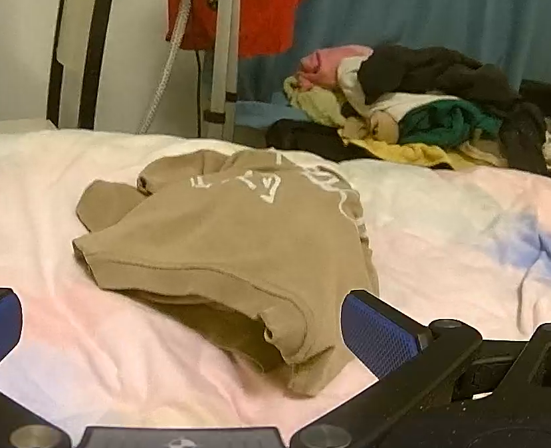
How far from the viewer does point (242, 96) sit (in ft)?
4.924

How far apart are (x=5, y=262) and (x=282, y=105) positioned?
1182 mm

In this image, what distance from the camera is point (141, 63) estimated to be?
1.596m

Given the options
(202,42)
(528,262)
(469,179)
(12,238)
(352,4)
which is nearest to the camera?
(12,238)

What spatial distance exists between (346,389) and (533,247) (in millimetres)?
311

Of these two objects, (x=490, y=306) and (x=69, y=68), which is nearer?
(x=490, y=306)

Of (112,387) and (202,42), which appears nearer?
(112,387)

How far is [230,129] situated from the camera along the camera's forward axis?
4.352ft

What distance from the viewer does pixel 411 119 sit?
3.990 ft

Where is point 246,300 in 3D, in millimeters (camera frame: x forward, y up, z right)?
(306, -47, -17)

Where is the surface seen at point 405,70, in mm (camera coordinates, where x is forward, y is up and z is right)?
(1205, 381, 343)

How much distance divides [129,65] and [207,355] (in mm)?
1492

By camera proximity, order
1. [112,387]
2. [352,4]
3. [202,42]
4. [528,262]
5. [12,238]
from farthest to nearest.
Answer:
[352,4]
[202,42]
[528,262]
[12,238]
[112,387]

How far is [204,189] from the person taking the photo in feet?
1.287

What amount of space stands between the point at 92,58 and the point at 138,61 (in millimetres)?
562

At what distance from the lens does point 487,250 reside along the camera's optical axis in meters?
0.478

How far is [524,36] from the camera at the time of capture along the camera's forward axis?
4.880ft

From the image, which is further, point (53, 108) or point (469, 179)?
point (53, 108)

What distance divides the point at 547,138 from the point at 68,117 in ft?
4.494

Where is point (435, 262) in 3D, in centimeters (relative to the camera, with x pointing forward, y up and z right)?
(45.2, -3.8, 15.2)

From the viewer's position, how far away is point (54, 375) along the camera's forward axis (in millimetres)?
281

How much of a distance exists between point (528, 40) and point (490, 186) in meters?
1.218

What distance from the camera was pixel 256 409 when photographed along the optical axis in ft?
0.966
